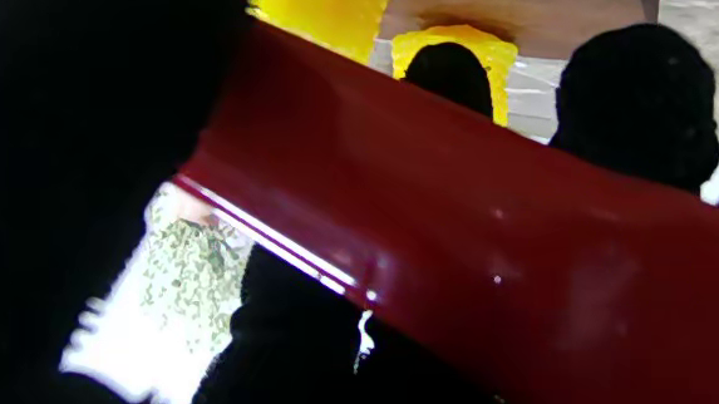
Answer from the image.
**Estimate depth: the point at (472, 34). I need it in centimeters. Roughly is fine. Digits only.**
24

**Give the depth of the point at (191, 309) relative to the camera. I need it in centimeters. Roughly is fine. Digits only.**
69

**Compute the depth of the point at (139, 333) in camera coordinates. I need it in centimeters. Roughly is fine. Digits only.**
73

